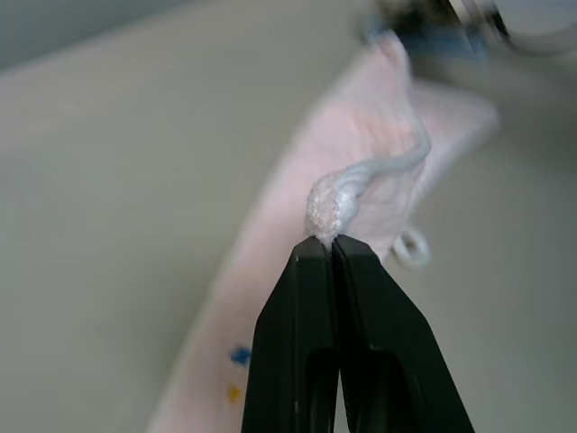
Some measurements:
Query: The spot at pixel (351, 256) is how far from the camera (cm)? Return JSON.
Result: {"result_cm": 7.8}
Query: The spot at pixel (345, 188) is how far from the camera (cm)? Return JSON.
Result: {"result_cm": 10.3}
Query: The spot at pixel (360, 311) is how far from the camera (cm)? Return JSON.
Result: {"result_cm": 6.5}
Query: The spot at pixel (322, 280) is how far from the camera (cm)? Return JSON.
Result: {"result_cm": 7.1}
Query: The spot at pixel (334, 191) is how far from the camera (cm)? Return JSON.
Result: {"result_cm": 10.1}
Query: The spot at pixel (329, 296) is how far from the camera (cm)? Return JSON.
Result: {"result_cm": 6.8}
